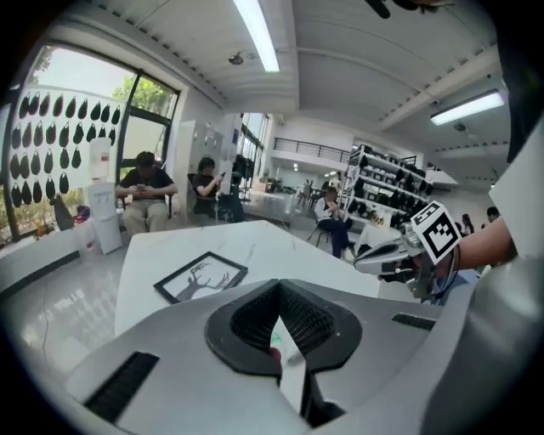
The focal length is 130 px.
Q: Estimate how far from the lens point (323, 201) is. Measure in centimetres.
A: Roughly 217.9 cm.
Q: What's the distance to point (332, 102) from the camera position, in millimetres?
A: Roughly 2000 mm.
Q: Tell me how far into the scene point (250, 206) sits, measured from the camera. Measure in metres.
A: Roughly 3.318 m.
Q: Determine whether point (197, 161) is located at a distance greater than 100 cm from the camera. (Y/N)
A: Y.
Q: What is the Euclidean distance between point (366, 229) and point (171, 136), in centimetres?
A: Roughly 377.1 cm.
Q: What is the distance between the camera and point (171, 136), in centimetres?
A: Roughly 178.2 cm.
